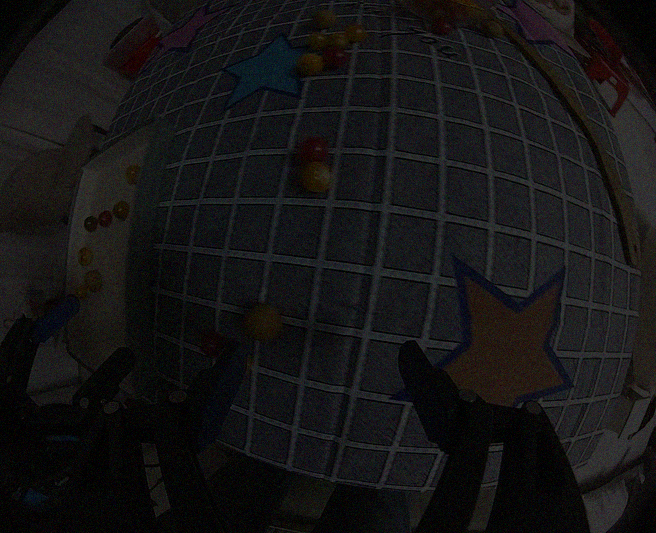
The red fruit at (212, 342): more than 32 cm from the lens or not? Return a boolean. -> False
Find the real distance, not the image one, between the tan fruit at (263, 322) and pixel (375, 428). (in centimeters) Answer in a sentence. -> I get 11.1 cm.
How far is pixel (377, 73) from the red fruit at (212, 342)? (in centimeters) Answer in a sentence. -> It's about 26.9 cm.
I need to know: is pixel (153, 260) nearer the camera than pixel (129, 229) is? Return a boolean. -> False
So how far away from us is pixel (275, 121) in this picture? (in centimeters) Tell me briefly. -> 18.5 cm or so.
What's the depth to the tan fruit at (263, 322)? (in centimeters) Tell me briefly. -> About 16.1 cm from the camera.
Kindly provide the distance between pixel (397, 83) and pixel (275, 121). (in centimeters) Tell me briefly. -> Close to 11.2 cm.
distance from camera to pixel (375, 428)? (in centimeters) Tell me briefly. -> About 15.8 cm from the camera.
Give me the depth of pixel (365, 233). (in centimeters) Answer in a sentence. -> I'd estimate 16.7 cm.
